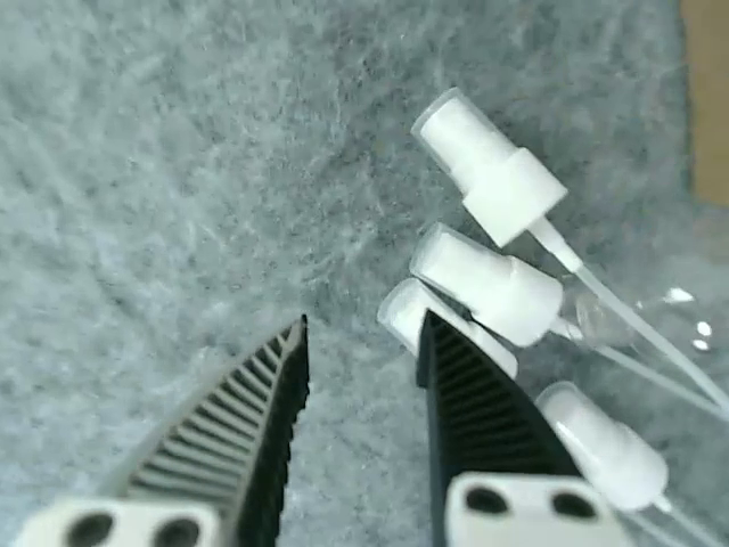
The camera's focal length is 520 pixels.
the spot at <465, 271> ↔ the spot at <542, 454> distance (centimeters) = 5.8
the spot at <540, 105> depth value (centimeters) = 14.0
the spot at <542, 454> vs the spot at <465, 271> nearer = spot at <542, 454>
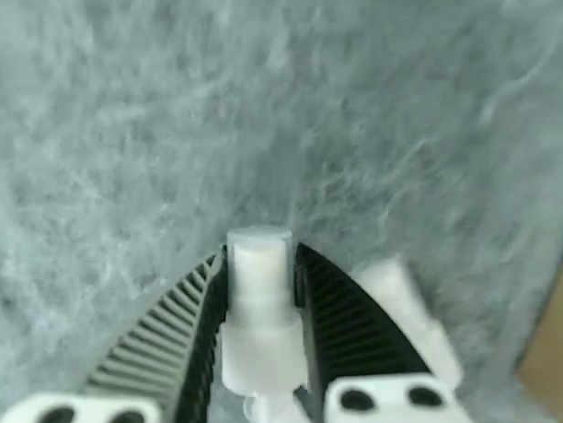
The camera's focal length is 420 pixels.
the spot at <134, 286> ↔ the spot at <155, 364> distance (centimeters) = 5.2
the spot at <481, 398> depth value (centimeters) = 15.9
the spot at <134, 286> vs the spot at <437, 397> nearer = spot at <437, 397>
